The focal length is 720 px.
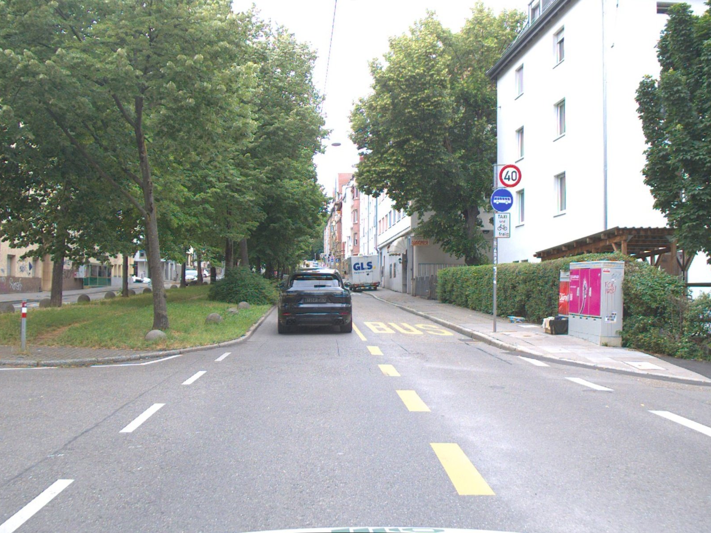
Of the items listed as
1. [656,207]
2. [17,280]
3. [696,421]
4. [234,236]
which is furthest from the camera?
[17,280]

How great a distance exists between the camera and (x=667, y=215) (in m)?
16.7

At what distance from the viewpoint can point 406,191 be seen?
37.9m

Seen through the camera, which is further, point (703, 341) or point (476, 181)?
point (476, 181)

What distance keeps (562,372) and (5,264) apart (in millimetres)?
39264

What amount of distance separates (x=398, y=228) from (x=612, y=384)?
1701 inches

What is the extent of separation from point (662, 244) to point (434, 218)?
19806 millimetres

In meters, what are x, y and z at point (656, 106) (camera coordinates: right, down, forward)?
(7.10, -3.59, 16.96)

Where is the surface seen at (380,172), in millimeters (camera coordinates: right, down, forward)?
(1276, -4584, 36635)

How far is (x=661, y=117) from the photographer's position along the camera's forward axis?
17.0 m

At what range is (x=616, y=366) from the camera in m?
13.3

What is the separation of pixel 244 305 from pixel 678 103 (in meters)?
16.0

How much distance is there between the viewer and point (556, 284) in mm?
19820

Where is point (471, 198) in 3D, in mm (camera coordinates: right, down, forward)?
(6353, -3546, 39233)

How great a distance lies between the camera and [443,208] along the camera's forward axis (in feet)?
133

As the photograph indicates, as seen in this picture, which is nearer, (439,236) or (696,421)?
(696,421)

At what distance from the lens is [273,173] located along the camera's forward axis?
3041 centimetres

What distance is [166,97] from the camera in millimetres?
13031

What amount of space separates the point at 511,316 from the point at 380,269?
33.3 m

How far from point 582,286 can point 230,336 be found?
8387 millimetres

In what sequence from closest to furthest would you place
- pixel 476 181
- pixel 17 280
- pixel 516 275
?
pixel 516 275, pixel 476 181, pixel 17 280

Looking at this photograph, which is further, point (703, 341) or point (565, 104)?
point (565, 104)

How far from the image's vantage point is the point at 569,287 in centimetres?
1855
